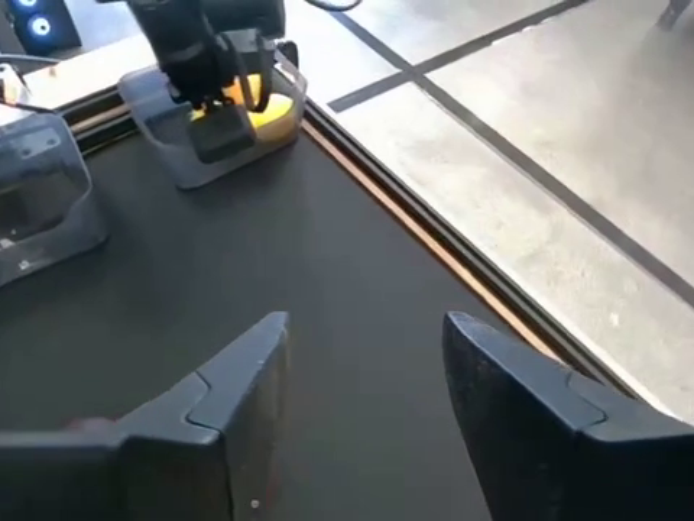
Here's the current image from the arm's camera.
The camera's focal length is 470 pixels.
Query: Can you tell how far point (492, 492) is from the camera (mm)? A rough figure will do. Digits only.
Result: 84
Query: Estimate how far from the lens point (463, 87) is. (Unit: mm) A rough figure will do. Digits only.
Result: 2168
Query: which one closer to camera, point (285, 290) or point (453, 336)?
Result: point (453, 336)
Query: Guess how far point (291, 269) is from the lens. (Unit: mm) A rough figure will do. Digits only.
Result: 523
